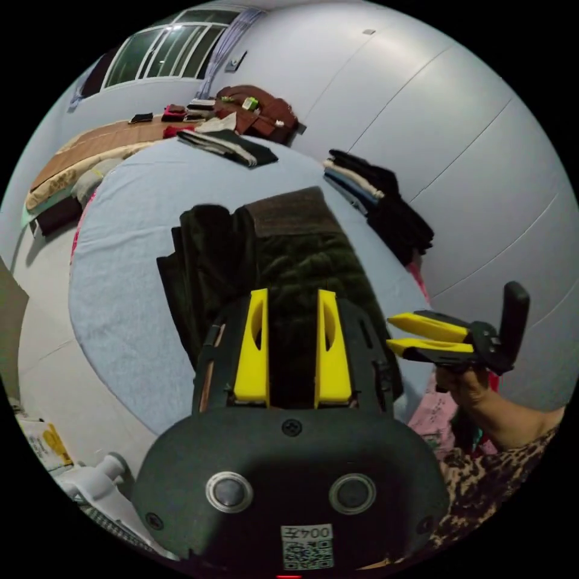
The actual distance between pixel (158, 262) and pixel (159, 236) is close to eight centimetres.
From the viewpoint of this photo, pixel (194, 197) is thirty-three centimetres away.
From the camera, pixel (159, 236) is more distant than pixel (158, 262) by four centimetres.
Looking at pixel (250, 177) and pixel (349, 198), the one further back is pixel (349, 198).
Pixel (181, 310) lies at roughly nineteen centimetres from the camera.
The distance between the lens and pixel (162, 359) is eighteen centimetres.
